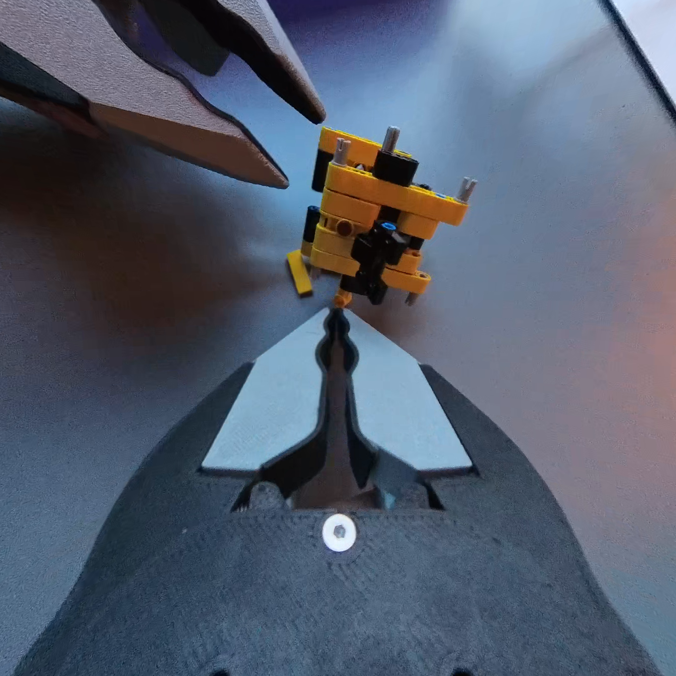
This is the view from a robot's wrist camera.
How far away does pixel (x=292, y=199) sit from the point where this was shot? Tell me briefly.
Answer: The depth is 165 mm.
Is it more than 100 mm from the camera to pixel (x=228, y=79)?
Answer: Yes
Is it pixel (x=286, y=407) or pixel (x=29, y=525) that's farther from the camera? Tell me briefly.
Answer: Probably pixel (x=29, y=525).
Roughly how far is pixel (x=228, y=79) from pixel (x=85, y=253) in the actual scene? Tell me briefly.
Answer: Somewhere around 135 mm.
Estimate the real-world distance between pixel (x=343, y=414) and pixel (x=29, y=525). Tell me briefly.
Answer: Roughly 149 mm.
